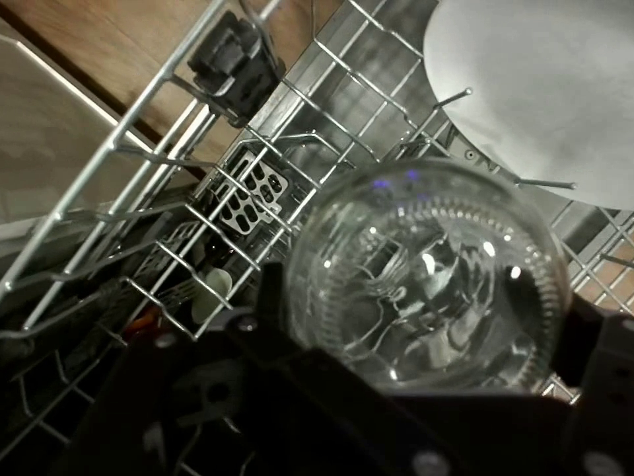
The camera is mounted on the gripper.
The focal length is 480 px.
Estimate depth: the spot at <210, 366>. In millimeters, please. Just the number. 111
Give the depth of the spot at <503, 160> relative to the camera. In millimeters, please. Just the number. 393
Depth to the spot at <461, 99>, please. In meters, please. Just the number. 0.370
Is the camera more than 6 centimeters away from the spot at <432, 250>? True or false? True.
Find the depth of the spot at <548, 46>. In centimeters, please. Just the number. 28.1
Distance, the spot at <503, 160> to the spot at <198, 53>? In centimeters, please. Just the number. 26.7
